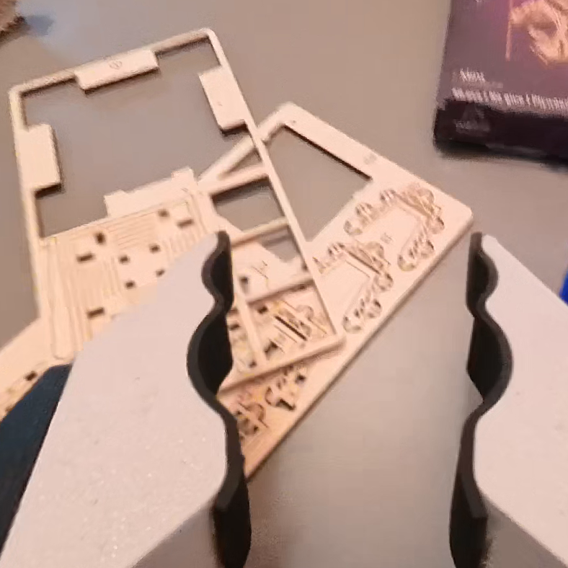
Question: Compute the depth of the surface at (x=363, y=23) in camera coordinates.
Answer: 259 mm.

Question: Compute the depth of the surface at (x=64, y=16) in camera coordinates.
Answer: 290 mm.

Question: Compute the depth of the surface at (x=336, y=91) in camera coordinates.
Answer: 240 mm.

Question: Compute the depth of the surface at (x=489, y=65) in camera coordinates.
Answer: 210 mm.

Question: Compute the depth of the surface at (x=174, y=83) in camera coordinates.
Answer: 256 mm.

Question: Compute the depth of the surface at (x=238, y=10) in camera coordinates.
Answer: 275 mm.

